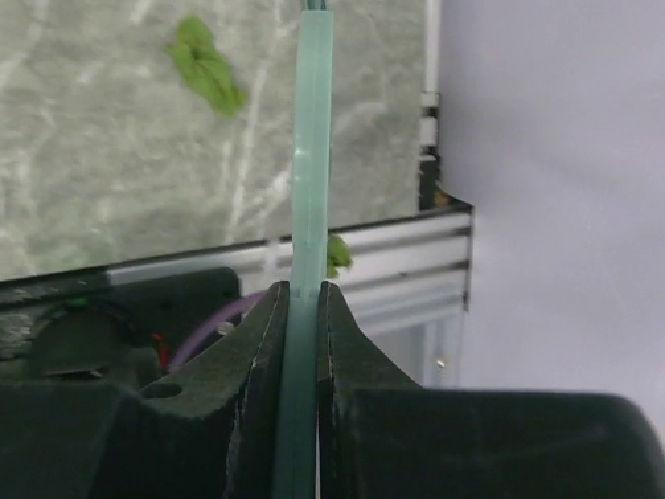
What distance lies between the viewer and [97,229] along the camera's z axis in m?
0.307

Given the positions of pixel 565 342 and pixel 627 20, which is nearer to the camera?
pixel 627 20

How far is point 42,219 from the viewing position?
0.961 ft

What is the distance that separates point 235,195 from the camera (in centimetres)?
33.7

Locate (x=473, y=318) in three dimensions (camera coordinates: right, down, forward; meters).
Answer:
(0.119, 0.058, 0.444)

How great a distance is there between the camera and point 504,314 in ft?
1.346

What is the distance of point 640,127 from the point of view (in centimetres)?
28.1

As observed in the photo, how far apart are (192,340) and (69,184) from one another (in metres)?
0.126

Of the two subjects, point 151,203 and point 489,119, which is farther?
point 489,119

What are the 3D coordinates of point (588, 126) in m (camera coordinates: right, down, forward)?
(0.153, -0.074, 0.309)

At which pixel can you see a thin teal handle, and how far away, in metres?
(313, 109), 0.132 metres

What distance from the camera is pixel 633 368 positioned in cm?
31.5

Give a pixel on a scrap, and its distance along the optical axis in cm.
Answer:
(206, 65), 29.6 cm

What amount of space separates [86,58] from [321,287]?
226 millimetres

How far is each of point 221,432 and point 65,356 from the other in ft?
0.706

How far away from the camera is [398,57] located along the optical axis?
1.152ft

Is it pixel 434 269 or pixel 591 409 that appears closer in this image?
pixel 591 409

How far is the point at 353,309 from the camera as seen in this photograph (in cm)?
40.3

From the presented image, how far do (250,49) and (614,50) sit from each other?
0.683ft
